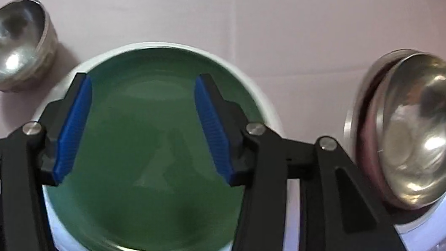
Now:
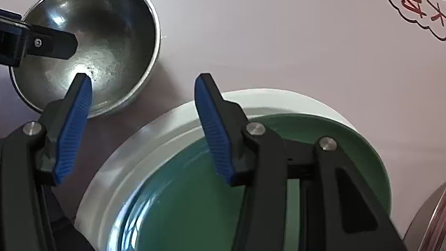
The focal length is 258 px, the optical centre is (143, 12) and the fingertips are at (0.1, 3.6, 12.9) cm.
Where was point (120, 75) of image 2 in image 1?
[33, 56]
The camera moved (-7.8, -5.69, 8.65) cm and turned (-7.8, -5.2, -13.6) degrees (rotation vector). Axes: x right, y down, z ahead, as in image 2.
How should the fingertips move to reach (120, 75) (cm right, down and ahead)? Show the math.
In image 1: (33, 56)
Lens distortion: noticeable, but triangulation still works here
With the camera's turn undone = (33, 56) rotated by (7.8, 5.2, 13.6) degrees = (57, -3)
Parallax in y = -3 - 75 = -78 px
Pixels from centre = -3 - 12 = -15 px
Depth = (focal length * move down - pixels from centre * move ahead) / parallax = (258 * (-5.69) - (-15) * 8.65) / (-78) = (-1468.02 - (-129.75)) / (-78) = -1338.27 / (-78) = 17.2 cm
Right of the camera = (x - centre x) * depth / focal length = (120 - 143) * 17.2 / 258 = -1.5 cm
Down from the camera = (y - centre y) * depth / focal length = (75 - 12) * 17.2 / 258 = 4.2 cm
Offset = (right, down, depth) - fingertips = (-1.5, 4.2, 17.2) - (0.1, 3.6, 12.9) = (-1.6, 0.6, 4.3) cm
Between the fingers? no
